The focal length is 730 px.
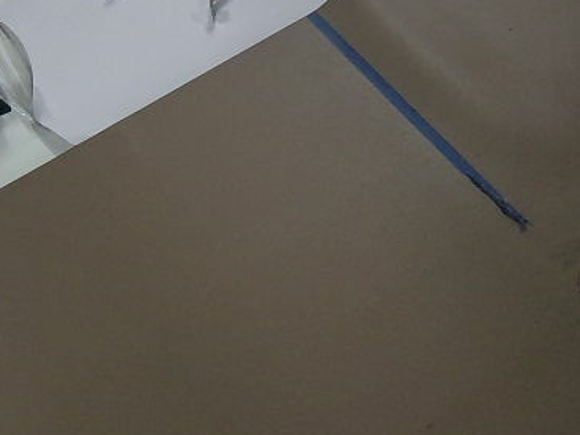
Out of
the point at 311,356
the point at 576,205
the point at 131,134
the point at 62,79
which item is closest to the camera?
the point at 311,356

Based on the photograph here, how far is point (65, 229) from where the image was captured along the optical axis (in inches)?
21.20

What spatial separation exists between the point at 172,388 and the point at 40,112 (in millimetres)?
350

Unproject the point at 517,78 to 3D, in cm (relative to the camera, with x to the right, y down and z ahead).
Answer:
(18.2, -11.2, 59.1)

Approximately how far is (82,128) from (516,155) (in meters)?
0.395

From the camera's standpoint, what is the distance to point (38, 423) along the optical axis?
0.475 m

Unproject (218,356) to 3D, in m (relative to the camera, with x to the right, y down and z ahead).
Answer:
(-0.048, 0.093, 0.493)

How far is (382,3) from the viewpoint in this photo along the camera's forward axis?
2.068ft

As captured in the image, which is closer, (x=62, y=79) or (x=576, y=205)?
(x=576, y=205)

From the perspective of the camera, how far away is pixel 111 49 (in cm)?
73.9

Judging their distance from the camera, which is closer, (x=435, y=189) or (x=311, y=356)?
(x=311, y=356)

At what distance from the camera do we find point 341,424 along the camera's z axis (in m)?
0.471

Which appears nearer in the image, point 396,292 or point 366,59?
point 396,292

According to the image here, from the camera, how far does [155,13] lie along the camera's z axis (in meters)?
0.760

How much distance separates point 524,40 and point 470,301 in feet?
0.784

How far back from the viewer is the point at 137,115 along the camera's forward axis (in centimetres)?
58.4

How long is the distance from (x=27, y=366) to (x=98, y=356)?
0.048m

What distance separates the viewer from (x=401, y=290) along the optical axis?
511mm

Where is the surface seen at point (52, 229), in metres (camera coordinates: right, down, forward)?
(-0.176, 0.009, 0.539)

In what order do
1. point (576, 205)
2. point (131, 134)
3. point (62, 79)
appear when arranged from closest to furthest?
point (576, 205), point (131, 134), point (62, 79)

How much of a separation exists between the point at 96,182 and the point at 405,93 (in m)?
0.253

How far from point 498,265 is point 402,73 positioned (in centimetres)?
17.8

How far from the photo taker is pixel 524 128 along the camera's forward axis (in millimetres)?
569
